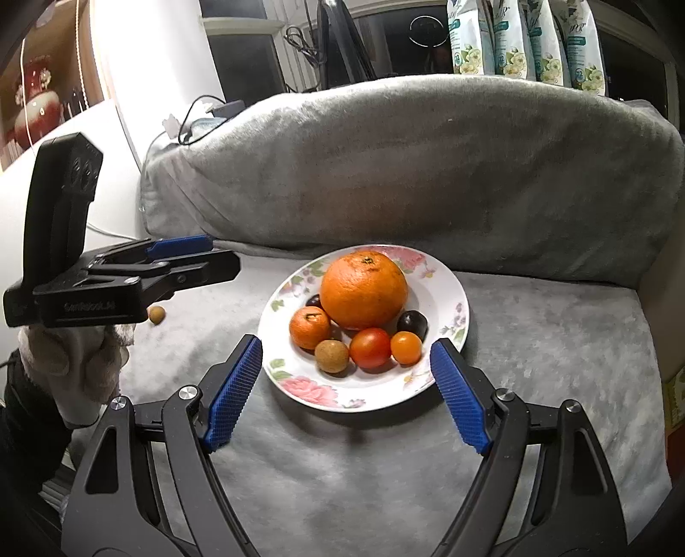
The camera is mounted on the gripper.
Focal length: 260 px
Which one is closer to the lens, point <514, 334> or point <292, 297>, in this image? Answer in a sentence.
From the camera's viewpoint, the closer of point <514, 334> and point <292, 297> is point <514, 334>.

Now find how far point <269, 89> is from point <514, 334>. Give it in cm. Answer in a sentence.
As the crow flies, point <514, 334> to point <269, 89> is 109.7 cm.

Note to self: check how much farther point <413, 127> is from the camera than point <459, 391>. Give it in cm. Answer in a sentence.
The depth of point <413, 127> minus the depth of point <459, 391> comes out to 10.9 cm.

